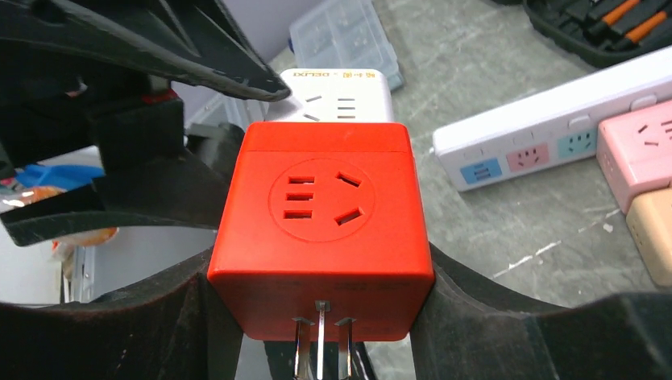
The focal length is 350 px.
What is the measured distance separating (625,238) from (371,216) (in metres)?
0.300

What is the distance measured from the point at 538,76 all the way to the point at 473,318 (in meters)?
0.390

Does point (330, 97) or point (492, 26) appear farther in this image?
point (492, 26)

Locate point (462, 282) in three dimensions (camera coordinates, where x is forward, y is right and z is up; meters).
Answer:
(0.084, 0.031, -0.023)

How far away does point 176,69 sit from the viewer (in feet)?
0.423

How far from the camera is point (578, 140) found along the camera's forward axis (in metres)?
0.293

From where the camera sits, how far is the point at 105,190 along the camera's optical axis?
194 millimetres

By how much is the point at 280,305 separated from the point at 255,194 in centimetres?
3.3

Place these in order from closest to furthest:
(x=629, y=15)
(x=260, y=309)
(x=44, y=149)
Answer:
(x=260, y=309), (x=44, y=149), (x=629, y=15)

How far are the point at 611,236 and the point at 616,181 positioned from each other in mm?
52

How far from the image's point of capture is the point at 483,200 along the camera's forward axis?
357 mm

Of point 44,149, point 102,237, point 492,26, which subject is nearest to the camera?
point 44,149

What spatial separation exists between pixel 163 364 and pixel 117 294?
19mm

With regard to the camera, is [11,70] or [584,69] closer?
[11,70]

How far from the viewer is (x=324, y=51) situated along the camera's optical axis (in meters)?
0.509

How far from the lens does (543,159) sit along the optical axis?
1.036 feet

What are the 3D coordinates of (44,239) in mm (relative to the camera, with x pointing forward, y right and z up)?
(186, -155, -26)

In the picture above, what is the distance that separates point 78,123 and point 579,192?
38.3cm

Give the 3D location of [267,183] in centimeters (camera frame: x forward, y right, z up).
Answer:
(10.6, -2.0, 0.2)

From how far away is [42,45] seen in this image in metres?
0.121

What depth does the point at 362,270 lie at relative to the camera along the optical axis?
88mm

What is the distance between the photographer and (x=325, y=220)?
3.79 inches

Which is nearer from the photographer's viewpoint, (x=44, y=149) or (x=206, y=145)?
(x=44, y=149)
